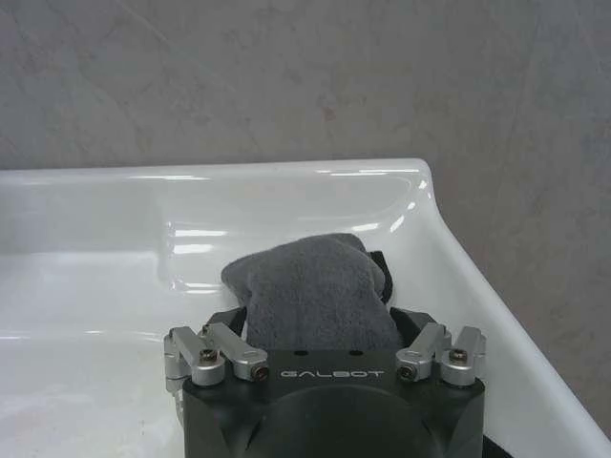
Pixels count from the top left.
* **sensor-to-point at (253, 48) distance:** 25.3 centimetres
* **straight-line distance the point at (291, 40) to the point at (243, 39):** 3.6 centimetres
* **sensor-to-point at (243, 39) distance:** 25.0 centimetres
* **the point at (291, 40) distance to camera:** 25.2 centimetres
